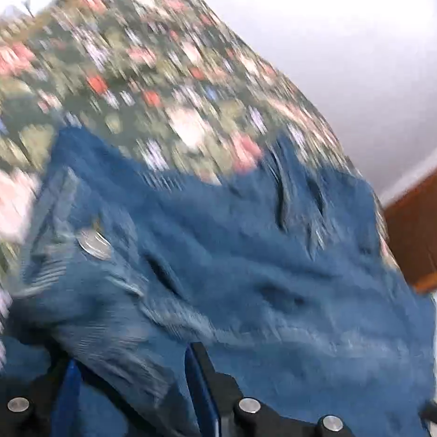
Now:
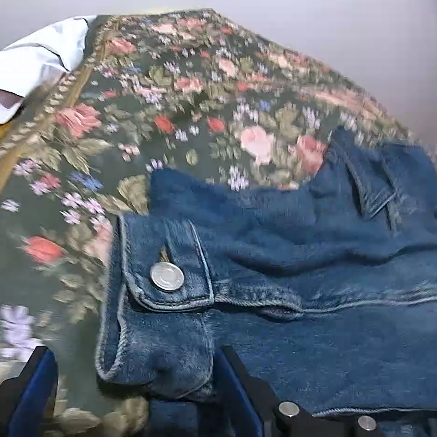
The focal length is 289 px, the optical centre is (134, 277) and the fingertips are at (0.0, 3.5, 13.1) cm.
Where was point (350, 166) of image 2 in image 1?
[284, 177]
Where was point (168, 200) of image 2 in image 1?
[67, 156]
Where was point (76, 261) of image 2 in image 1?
out of view
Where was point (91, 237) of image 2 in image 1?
out of view
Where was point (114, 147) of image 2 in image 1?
[35, 94]
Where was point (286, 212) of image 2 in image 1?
[196, 203]
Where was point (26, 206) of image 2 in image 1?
out of view
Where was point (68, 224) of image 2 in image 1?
out of view
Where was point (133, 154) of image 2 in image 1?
[53, 106]
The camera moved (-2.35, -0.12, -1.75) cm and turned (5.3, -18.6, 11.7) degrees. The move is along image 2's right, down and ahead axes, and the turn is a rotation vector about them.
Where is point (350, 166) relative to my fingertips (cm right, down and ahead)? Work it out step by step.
In image 1: (284, 177)
Lens distortion: too large to triangulate
Estimated depth ≈ 20.6 cm
Right of the camera ≈ 21.0 cm
Down from the camera ≈ -10.8 cm
Offset = (right, down, depth) − fingertips = (21.0, -10.8, 20.6) − (0.0, 3.5, 13.1) = (21.0, -14.3, 7.5) cm
Would the fingertips close on that exact spot? no
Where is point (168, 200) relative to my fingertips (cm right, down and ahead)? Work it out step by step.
In image 1: (67, 156)
Lens distortion: too large to triangulate
Estimated depth ≈ 18.9 cm
Right of the camera ≈ 2.3 cm
Down from the camera ≈ -5.2 cm
Offset = (right, down, depth) − fingertips = (2.3, -5.2, 18.9) − (0.0, 3.5, 13.1) = (2.3, -8.7, 5.8) cm
Would the fingertips close on that exact spot? no
